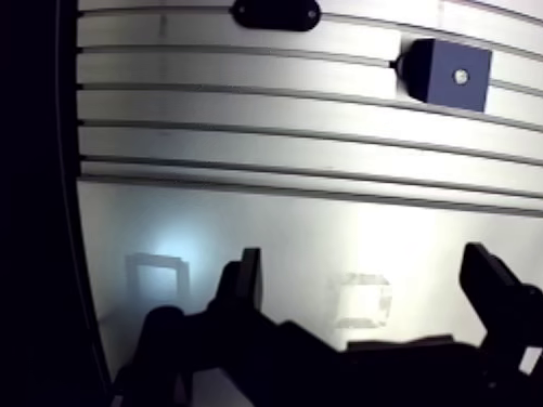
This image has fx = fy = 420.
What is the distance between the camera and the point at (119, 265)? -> About 58.2 cm from the camera.
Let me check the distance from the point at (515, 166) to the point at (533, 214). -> Around 8.6 cm.
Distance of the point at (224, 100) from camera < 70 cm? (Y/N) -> Y
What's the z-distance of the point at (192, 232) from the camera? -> The camera is 55.7 cm from the point at (192, 232).
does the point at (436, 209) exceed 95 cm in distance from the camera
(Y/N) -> N
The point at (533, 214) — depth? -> I'd estimate 53.2 cm.
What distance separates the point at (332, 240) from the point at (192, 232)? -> Close to 18.9 cm.
